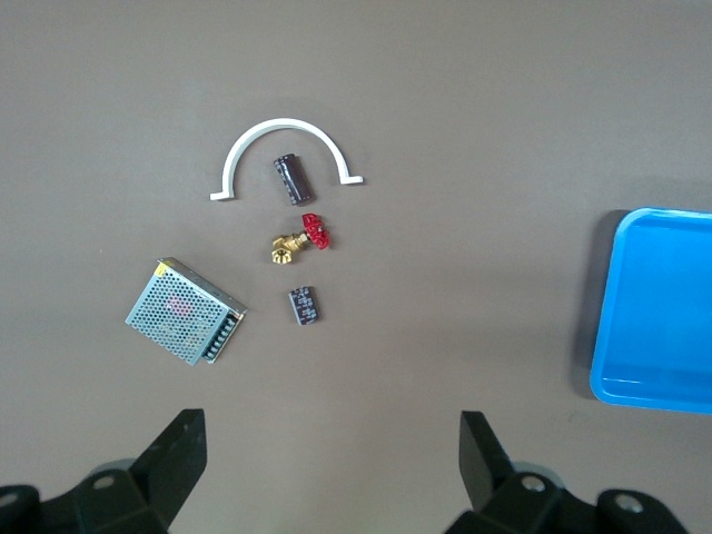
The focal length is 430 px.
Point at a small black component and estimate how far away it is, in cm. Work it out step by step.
Location: (287, 166)
Endpoints: (284, 155), (304, 202)
Size in the image = √((304 − 284)² + (202 − 155)²) = 51 px
Actual size ≈ 6.4 cm
Depth = focal length × actual size ÷ size in the image = 430 × 6.4 ÷ 51 = 54.0 cm
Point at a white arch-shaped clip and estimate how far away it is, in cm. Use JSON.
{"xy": [273, 125], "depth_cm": 55.1}
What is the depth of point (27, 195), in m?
0.591
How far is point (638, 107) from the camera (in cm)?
55.3
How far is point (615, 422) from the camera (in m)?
0.612
